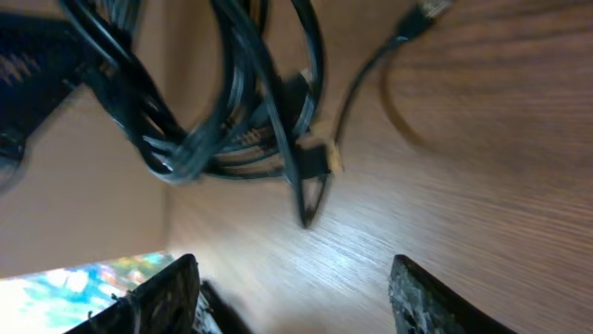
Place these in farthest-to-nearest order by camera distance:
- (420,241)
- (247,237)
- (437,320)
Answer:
(247,237) > (420,241) > (437,320)

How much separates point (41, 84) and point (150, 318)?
0.145 metres

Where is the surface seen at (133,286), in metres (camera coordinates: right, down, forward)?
(-1.264, 0.949, 2.355)

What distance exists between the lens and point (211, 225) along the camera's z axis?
51.9cm

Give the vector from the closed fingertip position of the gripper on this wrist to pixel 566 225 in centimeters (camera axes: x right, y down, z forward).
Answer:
(12.0, -0.8, 3.7)

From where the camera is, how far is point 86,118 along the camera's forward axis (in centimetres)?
71.6

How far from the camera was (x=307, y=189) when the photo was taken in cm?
28.7

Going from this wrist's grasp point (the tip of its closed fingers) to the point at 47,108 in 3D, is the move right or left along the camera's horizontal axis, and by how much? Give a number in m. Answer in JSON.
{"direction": "left", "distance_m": 0.131}

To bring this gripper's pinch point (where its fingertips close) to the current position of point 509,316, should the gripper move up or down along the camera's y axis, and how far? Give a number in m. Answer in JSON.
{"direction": "down", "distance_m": 0.042}

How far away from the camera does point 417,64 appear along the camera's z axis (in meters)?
0.188

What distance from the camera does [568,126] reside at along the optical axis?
0.130 meters

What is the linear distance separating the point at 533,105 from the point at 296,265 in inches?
9.41

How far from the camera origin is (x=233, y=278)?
17.52 inches

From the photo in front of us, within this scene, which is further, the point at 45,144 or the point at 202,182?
the point at 45,144

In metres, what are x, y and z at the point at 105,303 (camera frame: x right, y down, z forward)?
(-1.419, 1.036, 2.238)

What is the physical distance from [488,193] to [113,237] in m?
0.866

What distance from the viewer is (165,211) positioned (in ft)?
2.721

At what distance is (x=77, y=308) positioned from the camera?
84.14 inches

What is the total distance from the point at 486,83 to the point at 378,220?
0.111 metres

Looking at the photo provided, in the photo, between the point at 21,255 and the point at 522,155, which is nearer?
the point at 522,155

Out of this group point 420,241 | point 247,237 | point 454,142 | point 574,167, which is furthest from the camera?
point 247,237

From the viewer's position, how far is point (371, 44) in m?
0.218

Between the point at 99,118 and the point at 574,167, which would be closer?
the point at 574,167

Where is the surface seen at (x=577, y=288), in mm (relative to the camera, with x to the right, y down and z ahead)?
(122, 53, 129)

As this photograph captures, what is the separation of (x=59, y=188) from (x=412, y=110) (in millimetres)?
816

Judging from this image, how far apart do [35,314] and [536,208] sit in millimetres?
2806

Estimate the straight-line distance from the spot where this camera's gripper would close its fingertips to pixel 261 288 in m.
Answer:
0.306
